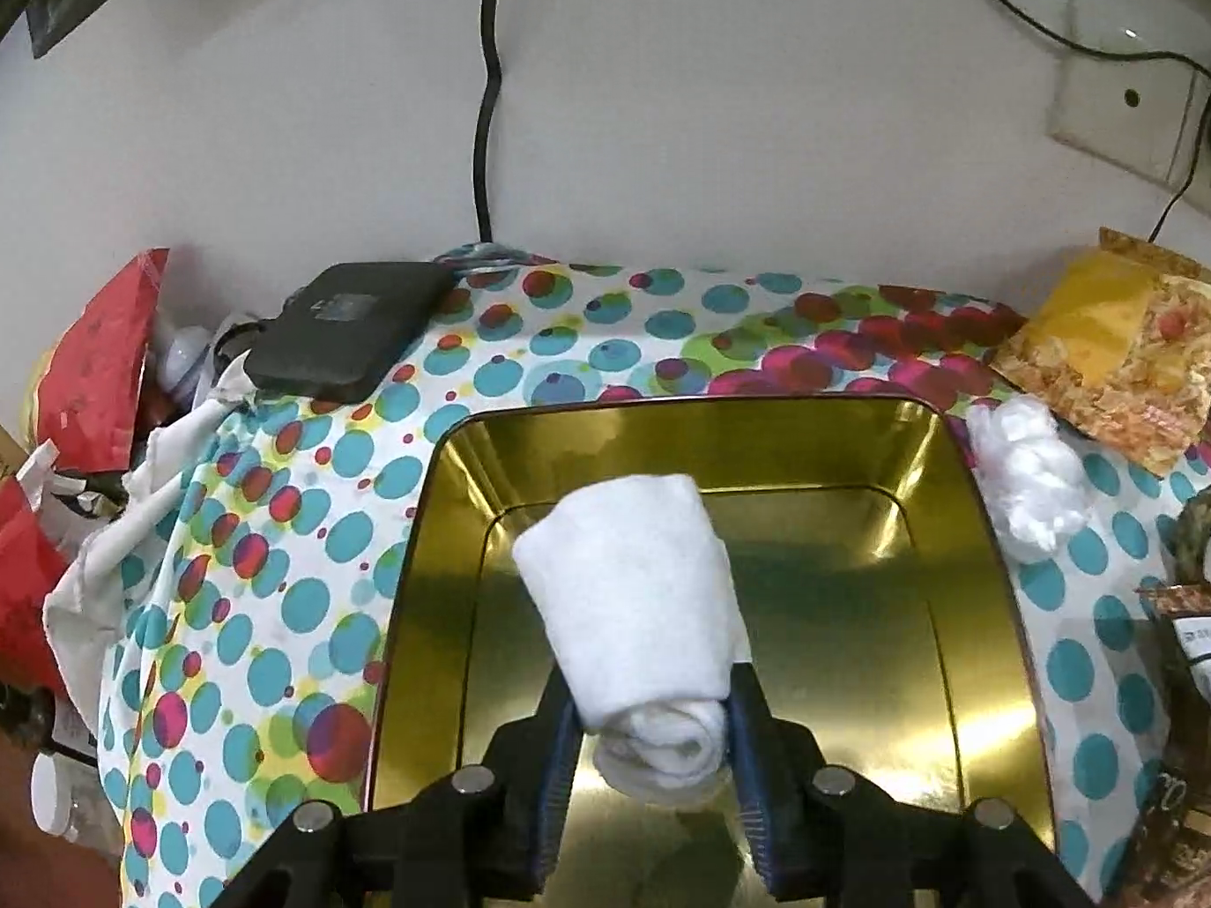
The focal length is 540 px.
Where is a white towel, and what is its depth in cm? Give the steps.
Pixel: (627, 574)
Opposite edges: (592, 485), (713, 791)
Size in pixels = sqrt((713 - 592)**2 + (791 - 485)**2) = 329 px
Actual size ~ 7.1 cm
Depth = focal length * actual size / size in pixels = 540 * 7.1 / 329 = 11.7 cm
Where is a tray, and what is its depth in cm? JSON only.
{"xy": [877, 601], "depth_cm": 16.8}
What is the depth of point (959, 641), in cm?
13.8
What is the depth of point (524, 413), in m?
0.155
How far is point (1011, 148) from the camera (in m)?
0.175
